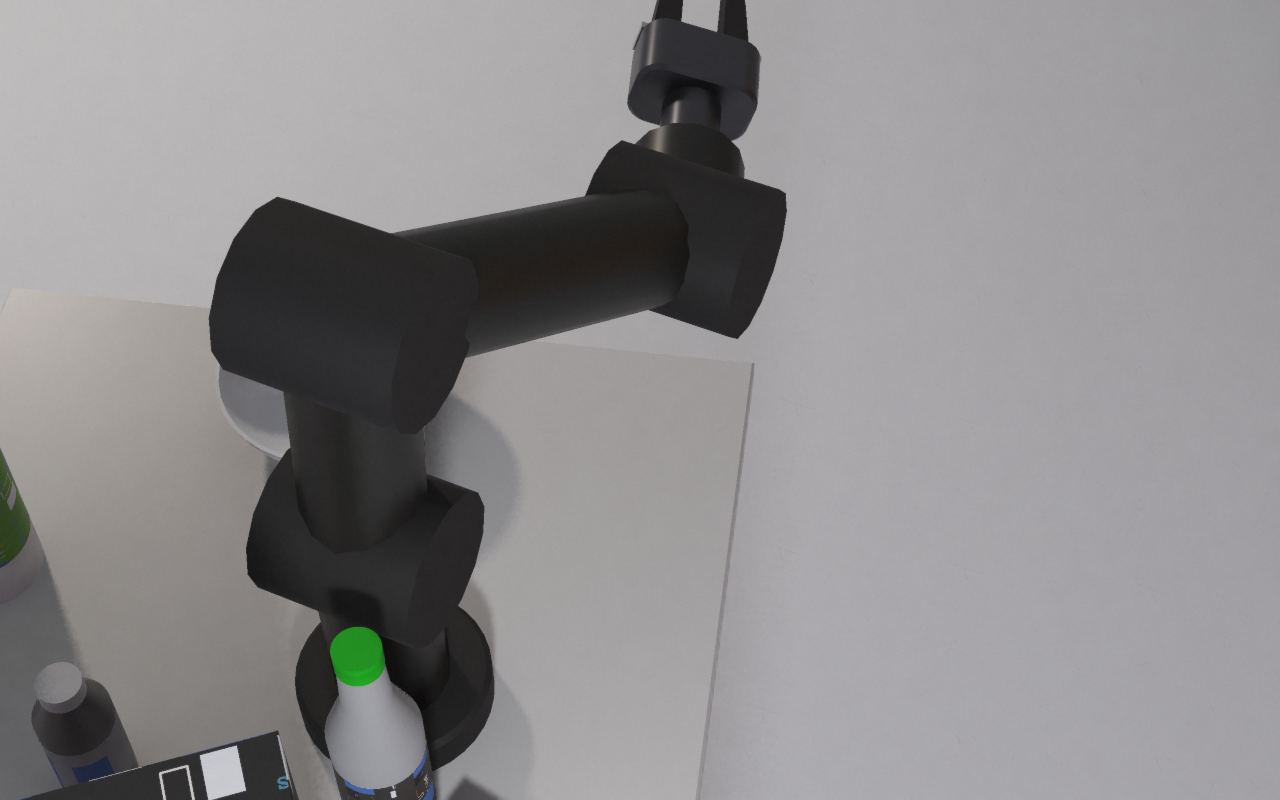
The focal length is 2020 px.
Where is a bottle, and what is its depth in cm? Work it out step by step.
Location: (79, 726)
Endpoints: (39, 739), (114, 707)
Span in pixels = √((114 - 39)² + (739 - 707)²) = 82 px
Real span ≈ 5.0 cm
Distance = focal length × real span / span in pixels = 2020 × 5.0 / 82 = 123.2 cm
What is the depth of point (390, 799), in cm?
125.5
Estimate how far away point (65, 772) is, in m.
1.32
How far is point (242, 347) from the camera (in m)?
1.09
